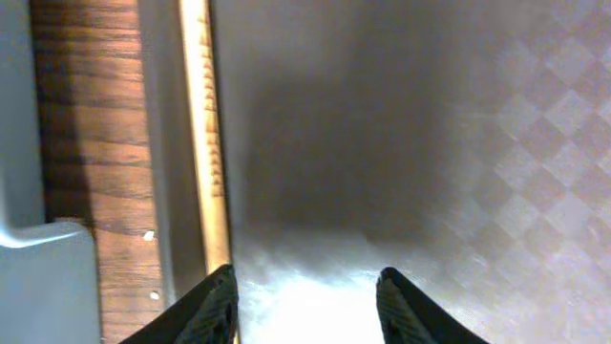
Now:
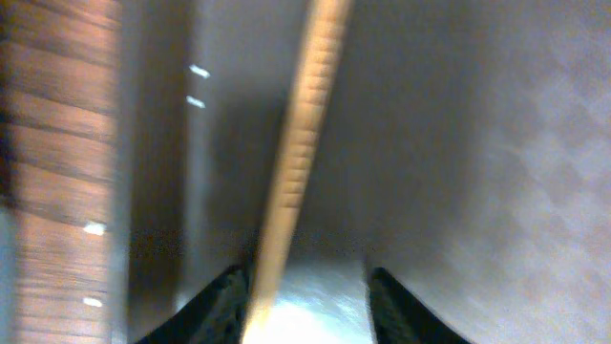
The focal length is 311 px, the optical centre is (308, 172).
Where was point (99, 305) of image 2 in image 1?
[157, 297]
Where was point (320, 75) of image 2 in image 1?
moved
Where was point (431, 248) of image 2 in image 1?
[427, 216]
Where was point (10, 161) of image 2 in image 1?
[84, 192]
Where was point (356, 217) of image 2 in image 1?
[353, 197]
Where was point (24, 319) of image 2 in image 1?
[107, 315]
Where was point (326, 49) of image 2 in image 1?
moved
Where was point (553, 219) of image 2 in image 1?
[539, 173]
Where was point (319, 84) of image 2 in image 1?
moved
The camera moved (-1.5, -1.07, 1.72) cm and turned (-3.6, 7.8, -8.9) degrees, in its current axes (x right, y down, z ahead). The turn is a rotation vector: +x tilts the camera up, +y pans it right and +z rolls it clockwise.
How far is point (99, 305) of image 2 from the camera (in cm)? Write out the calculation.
Match in image 1: (157, 297)
Lens distortion: small
Corrected for the turn = (157, 297) rotated by (3.6, -7.8, 8.9) degrees = (87, 255)
Parallax in y = 255 - 305 = -50 px
Pixels from centre = 255 - 172 = 83 px
Depth = (focal length · move down - pixels from centre · move ahead) / parallax = (311 · (-1.07) - 83 · 1.72) / (-50) = (-332.77 - 142.76) / (-50) = -475.53 / (-50) = 9.5 cm
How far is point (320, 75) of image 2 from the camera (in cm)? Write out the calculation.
Match in image 1: it moved, so can't triangulate
Estimated depth ≈ 9.0 cm
